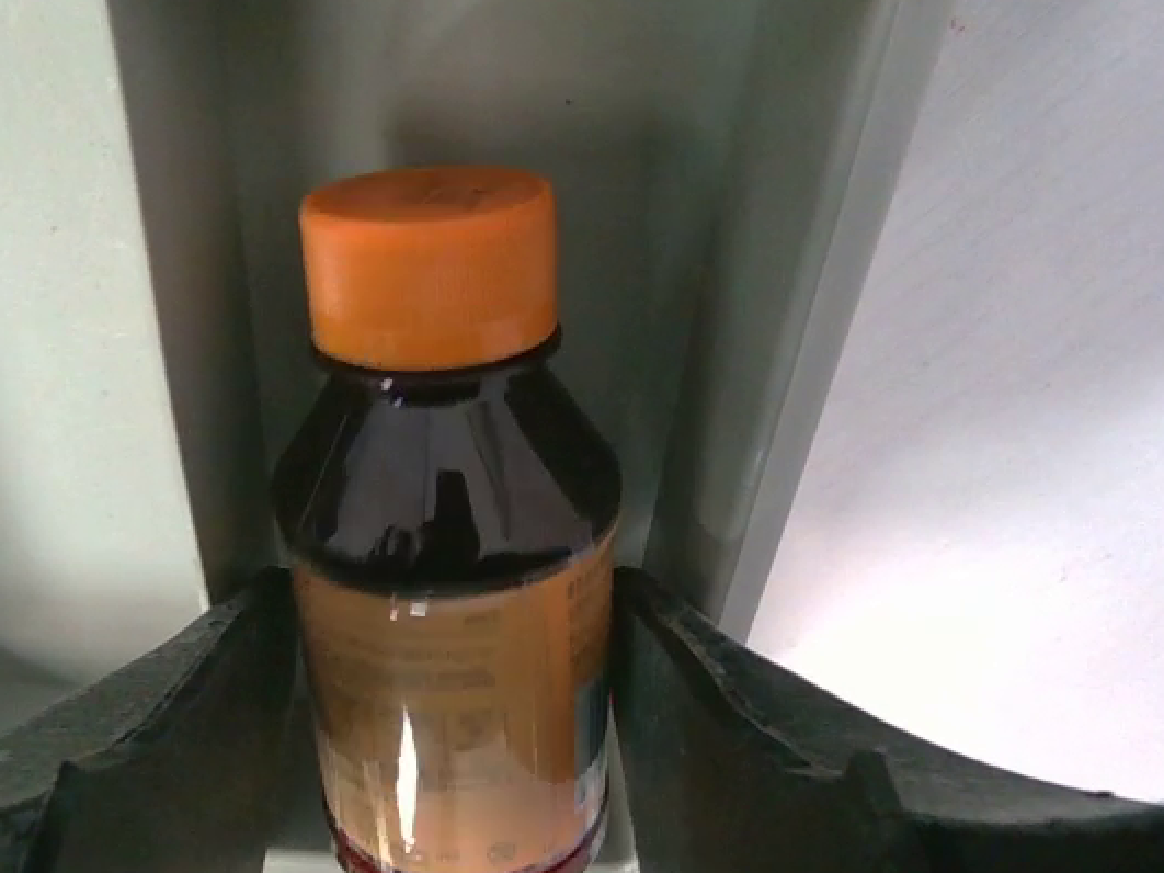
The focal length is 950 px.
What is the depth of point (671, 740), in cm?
10.7
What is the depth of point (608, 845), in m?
0.164
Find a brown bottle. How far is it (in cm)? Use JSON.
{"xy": [448, 474], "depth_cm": 10.8}
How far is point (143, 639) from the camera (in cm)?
17.6
